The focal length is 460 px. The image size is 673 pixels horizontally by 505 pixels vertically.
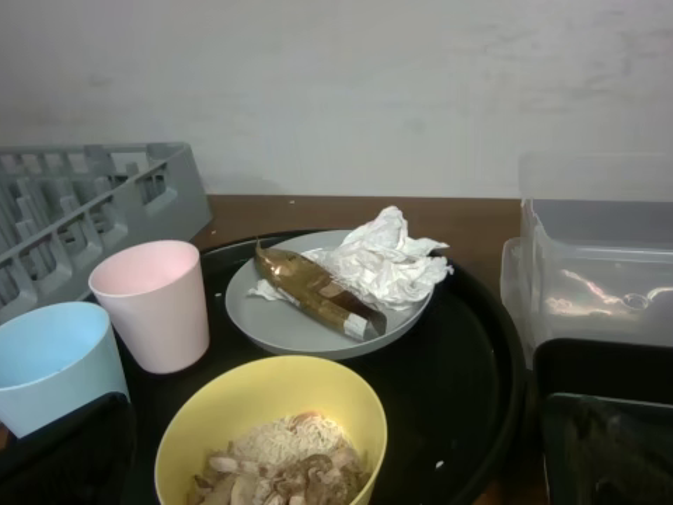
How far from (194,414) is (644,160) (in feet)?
1.844

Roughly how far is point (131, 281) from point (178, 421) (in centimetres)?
14.2

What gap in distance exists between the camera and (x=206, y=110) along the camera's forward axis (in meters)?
0.637

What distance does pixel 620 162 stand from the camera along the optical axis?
0.538m

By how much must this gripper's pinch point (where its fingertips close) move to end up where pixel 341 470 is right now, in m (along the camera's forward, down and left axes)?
(0.158, 0.087, -0.001)

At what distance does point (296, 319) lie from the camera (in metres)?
0.398

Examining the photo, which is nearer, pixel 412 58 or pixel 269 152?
pixel 412 58

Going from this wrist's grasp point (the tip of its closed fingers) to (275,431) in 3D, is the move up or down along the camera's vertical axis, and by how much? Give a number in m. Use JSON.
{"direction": "down", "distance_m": 0.079}

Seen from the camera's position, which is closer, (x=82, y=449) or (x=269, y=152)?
(x=82, y=449)

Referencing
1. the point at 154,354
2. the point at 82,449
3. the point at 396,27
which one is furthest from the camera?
the point at 396,27

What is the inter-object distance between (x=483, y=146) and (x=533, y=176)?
2.95 inches

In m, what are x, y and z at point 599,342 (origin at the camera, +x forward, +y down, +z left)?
(0.285, 0.058, -0.168)

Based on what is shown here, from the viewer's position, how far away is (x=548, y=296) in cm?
29.6

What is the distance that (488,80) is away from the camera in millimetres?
531

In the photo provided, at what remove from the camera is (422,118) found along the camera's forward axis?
1.876 ft

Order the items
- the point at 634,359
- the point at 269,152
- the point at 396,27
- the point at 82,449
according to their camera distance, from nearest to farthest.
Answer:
the point at 82,449
the point at 634,359
the point at 396,27
the point at 269,152

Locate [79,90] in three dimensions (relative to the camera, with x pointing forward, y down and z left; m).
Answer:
(0.673, -0.238, 0.378)

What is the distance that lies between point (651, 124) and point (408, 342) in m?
0.404

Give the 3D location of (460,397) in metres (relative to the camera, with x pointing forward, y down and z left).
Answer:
(0.308, 0.099, -0.085)

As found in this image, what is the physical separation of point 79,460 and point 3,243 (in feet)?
2.016

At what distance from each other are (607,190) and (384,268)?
13.72 inches

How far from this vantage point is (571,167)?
0.556m

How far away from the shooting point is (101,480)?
0.279 ft

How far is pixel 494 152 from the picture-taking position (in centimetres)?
56.9

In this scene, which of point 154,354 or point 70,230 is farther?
point 70,230

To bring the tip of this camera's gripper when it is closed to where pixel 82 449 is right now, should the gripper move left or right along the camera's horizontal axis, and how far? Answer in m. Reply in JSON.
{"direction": "left", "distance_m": 0.046}

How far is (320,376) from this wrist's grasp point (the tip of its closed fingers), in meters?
0.202
